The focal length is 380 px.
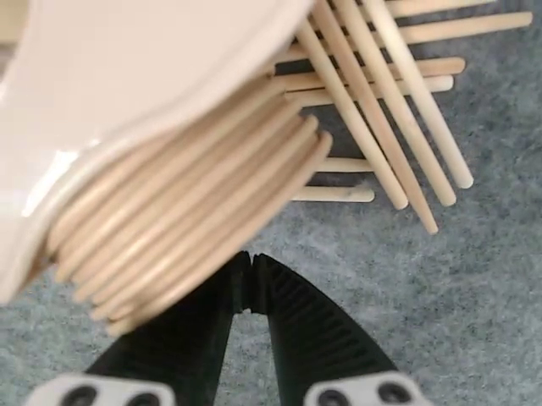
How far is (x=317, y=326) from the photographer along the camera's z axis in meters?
0.097

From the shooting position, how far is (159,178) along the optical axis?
0.087 meters

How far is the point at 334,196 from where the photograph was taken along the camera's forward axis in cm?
15.6

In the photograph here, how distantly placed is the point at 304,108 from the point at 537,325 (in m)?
0.153

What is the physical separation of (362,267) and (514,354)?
0.308 feet

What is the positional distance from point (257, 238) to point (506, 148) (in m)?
0.106

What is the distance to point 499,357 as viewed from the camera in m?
0.189

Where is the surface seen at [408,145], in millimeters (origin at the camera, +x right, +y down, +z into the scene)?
(56, -21, 152)

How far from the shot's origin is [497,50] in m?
0.141

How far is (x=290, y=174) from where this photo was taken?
0.094 metres

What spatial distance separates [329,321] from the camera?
98mm

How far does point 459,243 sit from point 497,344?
0.062 m

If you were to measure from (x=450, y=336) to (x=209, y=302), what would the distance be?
135 mm

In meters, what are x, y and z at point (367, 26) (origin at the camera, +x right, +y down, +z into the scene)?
(0.035, -0.059, 0.133)

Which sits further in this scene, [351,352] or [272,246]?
[272,246]

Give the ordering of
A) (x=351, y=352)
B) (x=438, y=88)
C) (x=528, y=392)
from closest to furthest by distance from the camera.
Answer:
(x=351, y=352) → (x=438, y=88) → (x=528, y=392)

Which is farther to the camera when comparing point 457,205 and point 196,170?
point 457,205

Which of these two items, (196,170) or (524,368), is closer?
(196,170)

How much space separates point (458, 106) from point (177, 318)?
4.97 inches

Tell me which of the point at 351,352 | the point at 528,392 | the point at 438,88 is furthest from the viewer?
the point at 528,392

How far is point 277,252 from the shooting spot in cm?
16.7

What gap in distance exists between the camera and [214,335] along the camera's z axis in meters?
0.095

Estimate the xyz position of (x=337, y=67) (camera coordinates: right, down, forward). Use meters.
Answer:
(0.026, -0.047, 0.139)
